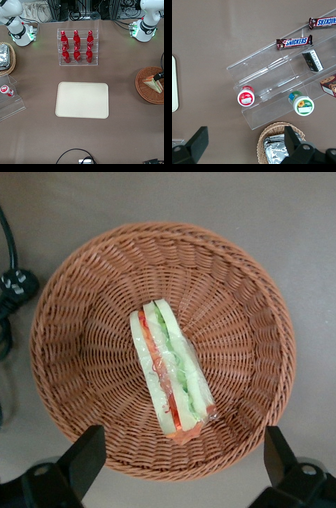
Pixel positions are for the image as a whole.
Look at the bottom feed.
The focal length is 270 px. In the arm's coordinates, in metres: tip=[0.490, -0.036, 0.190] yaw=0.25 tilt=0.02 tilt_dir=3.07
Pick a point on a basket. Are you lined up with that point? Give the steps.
Basket: pixel (86, 311)
Spot straight below the gripper: (194, 385)
Offset right in the picture ≈ -0.136 m
Offset up in the picture ≈ 0.066 m
Picture right, in the arm's axes = (cos(yaw), sin(yaw)) = (cos(0.25), sin(0.25)) = (0.969, 0.247)
Picture up, in the arm's axes = (-sin(yaw), cos(yaw)) = (-0.247, 0.969)
Move = offset right · picture right + offset up · picture up = -0.136 · (0.969, 0.247) + 0.066 · (-0.247, 0.969) = (-0.148, 0.030) m
Target = tip + move = (0.490, -0.036) + (-0.148, 0.030) = (0.342, -0.006) m
Length of the move = √((-0.148)² + 0.030²) = 0.151 m
Lined up (within 0.02 m)? 0.151 ≥ 0.02, so no
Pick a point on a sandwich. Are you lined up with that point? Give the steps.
Sandwich: pixel (171, 369)
Spot straight below the gripper: (194, 385)
Offset right in the picture ≈ -0.021 m
Offset up in the picture ≈ 0.014 m
Picture right, in the arm's axes = (cos(yaw), sin(yaw)) = (cos(0.25), sin(0.25)) = (0.969, 0.247)
Picture up, in the arm's axes = (-sin(yaw), cos(yaw)) = (-0.247, 0.969)
Move = offset right · picture right + offset up · picture up = -0.021 · (0.969, 0.247) + 0.014 · (-0.247, 0.969) = (-0.024, 0.008) m
Target = tip + move = (0.490, -0.036) + (-0.024, 0.008) = (0.466, -0.028) m
Length of the move = √((-0.024)² + 0.008²) = 0.025 m
Lined up (within 0.02 m)? 0.025 ≥ 0.02, so no
